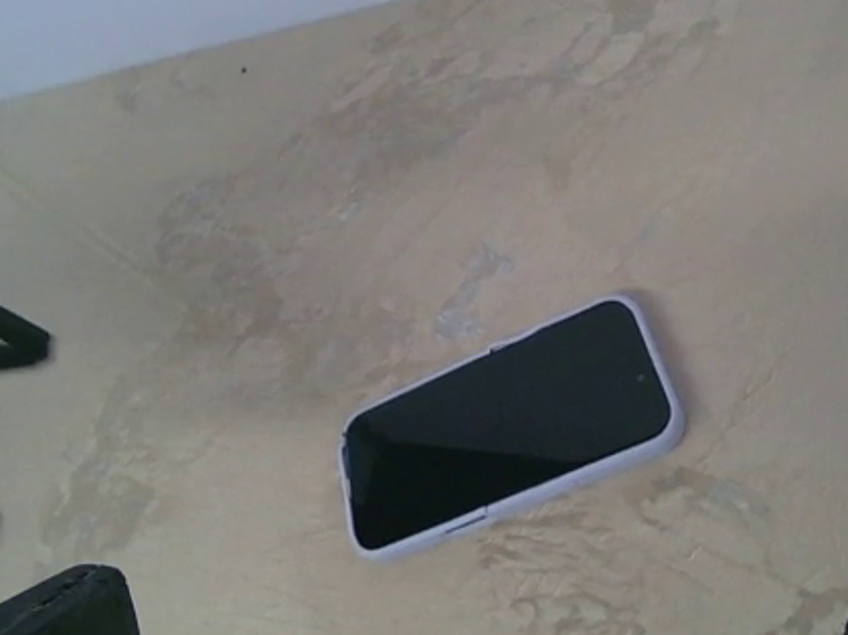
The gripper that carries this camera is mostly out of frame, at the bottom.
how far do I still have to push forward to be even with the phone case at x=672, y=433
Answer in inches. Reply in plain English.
The fingertips would draw level with the phone case after a forward move of 7.4 in.
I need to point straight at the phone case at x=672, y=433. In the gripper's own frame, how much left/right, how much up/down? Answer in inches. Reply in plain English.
To line the gripper up with the phone case at x=672, y=433 in its own frame, it should move 2.7 in to the right and 3.7 in down.
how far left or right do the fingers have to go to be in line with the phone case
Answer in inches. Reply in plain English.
The left/right gap between the gripper fingers and the phone case measures 2.7 in to the right.
